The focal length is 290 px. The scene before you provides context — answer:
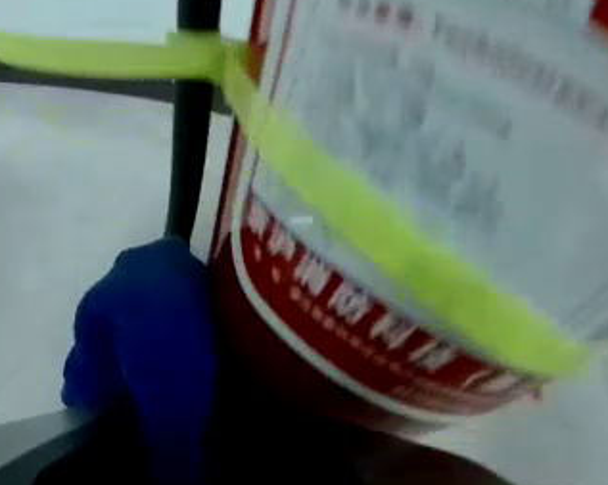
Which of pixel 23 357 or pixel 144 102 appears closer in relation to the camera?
pixel 23 357

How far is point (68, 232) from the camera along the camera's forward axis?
0.18 metres

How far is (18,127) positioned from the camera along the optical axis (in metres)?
0.27

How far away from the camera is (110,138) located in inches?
11.99

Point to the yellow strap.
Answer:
(344, 211)

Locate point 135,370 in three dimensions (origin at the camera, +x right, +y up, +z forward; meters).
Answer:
(-0.048, -0.040, 0.073)

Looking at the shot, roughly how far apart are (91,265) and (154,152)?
7.44 inches

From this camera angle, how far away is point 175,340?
8.1cm

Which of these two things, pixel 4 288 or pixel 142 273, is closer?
pixel 142 273

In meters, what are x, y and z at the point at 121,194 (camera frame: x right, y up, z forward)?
(-0.170, 0.049, 0.237)

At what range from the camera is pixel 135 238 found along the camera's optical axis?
0.20 m

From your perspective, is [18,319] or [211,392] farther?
[18,319]

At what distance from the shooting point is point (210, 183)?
0.963 ft

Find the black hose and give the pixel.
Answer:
(194, 4)

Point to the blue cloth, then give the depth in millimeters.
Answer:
(146, 405), 71 millimeters

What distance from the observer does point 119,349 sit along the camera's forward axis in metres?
0.07

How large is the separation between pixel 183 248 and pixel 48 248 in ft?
0.54

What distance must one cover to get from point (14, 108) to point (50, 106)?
78mm

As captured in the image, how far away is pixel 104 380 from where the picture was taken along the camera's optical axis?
3.01 inches

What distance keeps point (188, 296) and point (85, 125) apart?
0.40m
